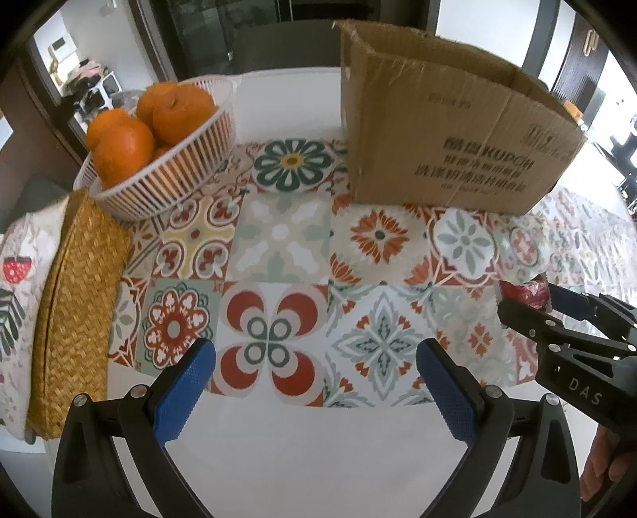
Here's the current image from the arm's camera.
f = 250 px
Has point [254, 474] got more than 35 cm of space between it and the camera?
No

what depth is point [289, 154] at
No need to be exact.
Approx. 27 cm

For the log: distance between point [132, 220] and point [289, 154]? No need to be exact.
Approx. 21 cm

